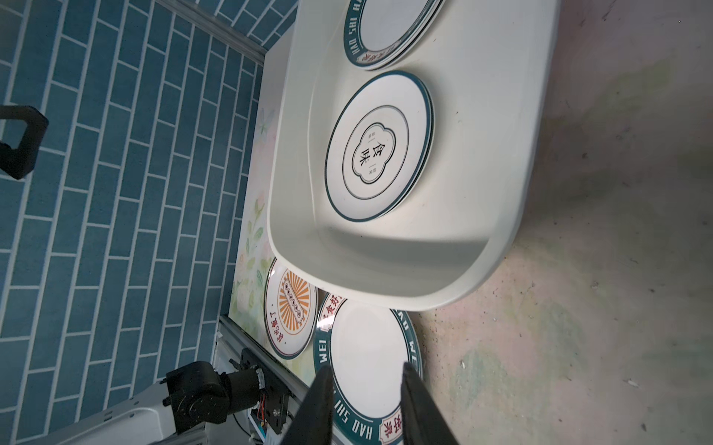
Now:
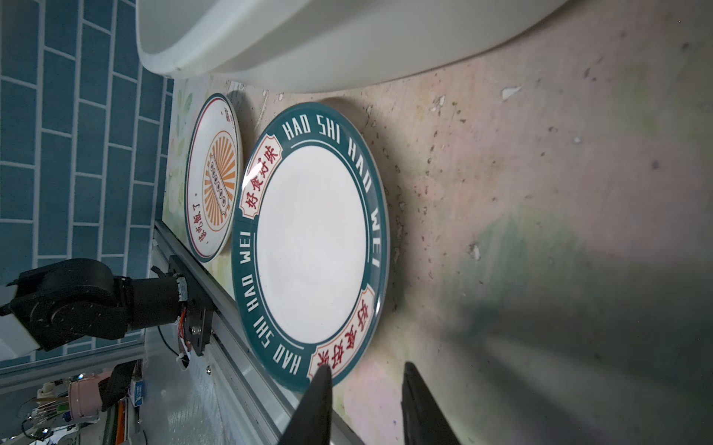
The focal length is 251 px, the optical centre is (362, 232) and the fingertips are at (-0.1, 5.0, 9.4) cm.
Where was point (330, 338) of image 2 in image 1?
[391, 414]
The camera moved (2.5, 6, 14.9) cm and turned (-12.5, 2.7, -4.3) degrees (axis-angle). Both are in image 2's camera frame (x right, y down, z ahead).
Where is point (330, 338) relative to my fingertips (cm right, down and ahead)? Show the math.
Same point in image 1: (391, 414)
Lens distortion: small
Corrected for the turn = (391, 414) rotated by (12.5, -2.7, 4.3) degrees = (366, 341)
Parallax in x = 366 − 330 = 36 px
Pixels from centre = 366 − 362 = 4 px
Depth = (focal length × move right − pixels from centre × move ahead) / parallax = (251 × 2.5 − 4 × 14.9) / 36 = (627.5 − 59.6) / 36 = 567.9 / 36 = 15.8 cm
Right of the camera ≈ -2.0 cm
Down from the camera ≈ 6.3 cm
From the fingertips = (right, down, depth) − fingertips = (-2.0, 6.3, 15.8) − (-0.1, 5.0, 9.4) = (-1.9, 1.3, 6.4) cm
Between the fingers? no
